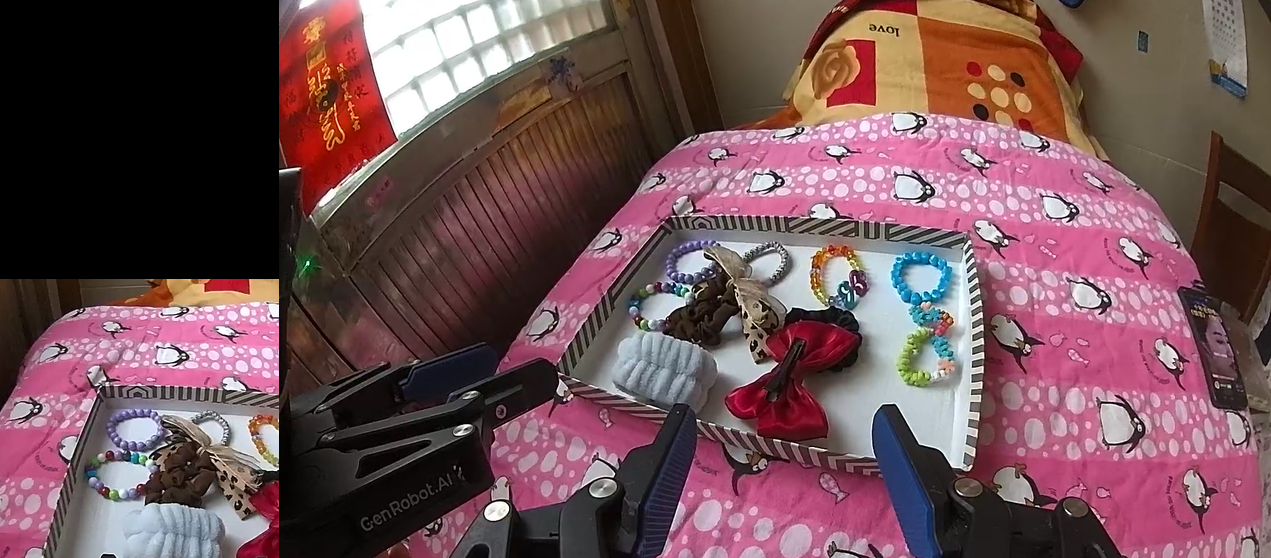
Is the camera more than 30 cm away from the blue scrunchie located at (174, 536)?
no
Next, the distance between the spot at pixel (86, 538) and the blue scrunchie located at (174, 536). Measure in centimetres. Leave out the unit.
9.3
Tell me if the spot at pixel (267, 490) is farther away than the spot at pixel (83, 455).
no
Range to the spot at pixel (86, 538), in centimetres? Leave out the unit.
27.6
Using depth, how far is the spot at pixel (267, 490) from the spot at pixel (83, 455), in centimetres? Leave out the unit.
18.3
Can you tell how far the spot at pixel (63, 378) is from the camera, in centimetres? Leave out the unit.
45.8
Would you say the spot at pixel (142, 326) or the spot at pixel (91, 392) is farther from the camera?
spot at pixel (142, 326)
